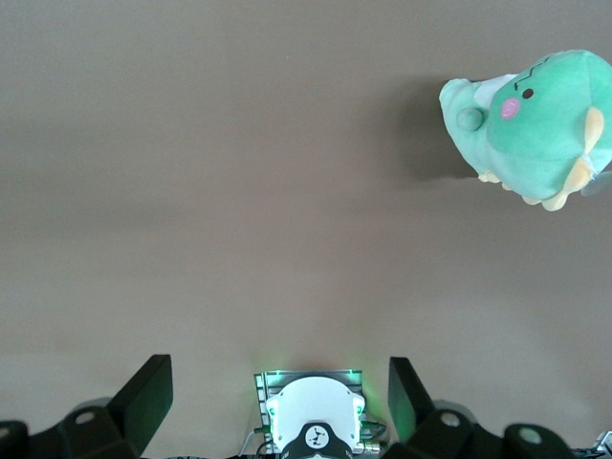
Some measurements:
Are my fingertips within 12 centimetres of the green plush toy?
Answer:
nope
